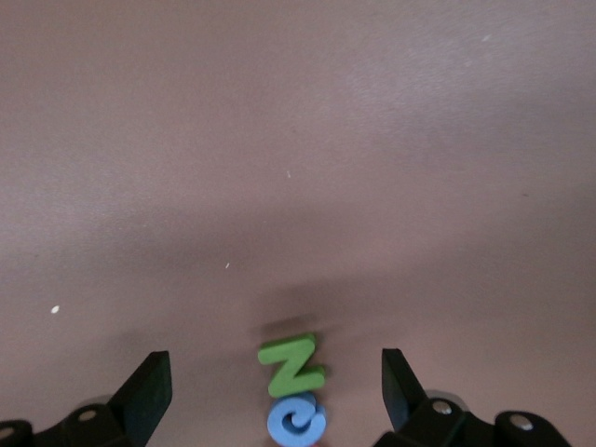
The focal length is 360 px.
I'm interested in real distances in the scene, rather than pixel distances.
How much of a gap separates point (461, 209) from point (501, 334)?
7.4 cm

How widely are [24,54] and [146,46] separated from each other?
0.207 feet

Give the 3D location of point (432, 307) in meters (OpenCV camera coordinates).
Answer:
(0.072, 0.045, 0.196)

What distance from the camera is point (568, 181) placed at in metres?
0.184

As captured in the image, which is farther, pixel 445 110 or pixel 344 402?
pixel 344 402

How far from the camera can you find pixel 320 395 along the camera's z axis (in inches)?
8.12

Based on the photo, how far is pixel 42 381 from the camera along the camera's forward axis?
0.209 meters

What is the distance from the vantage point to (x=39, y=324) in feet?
0.669

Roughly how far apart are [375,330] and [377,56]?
14.3cm

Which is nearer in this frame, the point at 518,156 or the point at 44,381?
the point at 518,156

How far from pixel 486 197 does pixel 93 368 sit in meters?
0.238

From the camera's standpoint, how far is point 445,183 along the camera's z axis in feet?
0.609

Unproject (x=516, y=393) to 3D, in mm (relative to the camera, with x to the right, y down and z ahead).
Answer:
(123, 96, 203)

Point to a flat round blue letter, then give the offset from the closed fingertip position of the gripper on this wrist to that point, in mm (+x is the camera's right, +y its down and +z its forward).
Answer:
(295,419), offset (8, 50, 39)

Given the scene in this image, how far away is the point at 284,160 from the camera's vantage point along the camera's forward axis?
186 millimetres

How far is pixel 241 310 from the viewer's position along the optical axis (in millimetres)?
199

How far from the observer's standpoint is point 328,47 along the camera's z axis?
17.7 centimetres
